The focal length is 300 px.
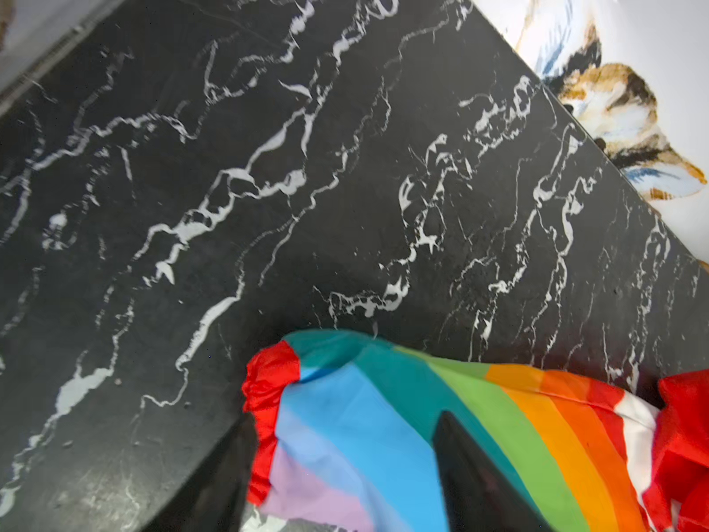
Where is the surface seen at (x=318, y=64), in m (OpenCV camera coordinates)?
(-0.027, -0.138, 0.214)

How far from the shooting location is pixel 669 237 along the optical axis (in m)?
0.356

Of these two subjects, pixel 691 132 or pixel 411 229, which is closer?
pixel 411 229

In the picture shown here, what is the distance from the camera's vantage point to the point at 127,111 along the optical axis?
0.170 metres

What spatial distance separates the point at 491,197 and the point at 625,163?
23.1cm

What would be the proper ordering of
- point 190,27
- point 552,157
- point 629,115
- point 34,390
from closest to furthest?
point 34,390
point 190,27
point 552,157
point 629,115

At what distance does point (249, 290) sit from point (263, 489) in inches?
3.89

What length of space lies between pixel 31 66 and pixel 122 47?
0.045m

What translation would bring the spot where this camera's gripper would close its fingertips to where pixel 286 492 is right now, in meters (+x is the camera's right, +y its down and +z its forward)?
(-0.032, 0.054, 0.050)

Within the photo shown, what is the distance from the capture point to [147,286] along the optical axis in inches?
6.63

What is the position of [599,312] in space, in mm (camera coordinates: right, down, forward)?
(246, 43, 303)

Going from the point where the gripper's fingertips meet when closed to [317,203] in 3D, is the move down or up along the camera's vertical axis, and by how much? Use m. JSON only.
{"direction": "up", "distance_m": 0.090}

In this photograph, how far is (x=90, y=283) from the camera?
15.9cm

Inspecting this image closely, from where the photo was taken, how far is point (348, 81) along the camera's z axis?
0.729 feet

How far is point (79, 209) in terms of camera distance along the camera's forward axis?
15.9 cm

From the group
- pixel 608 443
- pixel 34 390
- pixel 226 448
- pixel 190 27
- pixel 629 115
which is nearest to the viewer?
pixel 226 448

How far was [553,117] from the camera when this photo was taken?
301 mm

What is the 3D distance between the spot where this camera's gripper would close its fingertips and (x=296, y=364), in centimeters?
6.1

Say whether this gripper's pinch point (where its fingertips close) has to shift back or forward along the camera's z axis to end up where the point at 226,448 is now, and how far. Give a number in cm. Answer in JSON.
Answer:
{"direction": "back", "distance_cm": 1.9}

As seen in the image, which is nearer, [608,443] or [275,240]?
[275,240]

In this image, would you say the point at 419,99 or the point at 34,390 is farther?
the point at 419,99

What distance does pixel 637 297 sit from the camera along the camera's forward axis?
1.069 feet

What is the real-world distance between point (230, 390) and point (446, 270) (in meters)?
0.174

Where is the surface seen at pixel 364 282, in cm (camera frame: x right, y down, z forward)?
(0.7, 1.1, 21.6)

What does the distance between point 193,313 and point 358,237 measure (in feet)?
0.381

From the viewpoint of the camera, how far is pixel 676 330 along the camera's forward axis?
34.6 cm

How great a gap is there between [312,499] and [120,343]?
0.420 ft
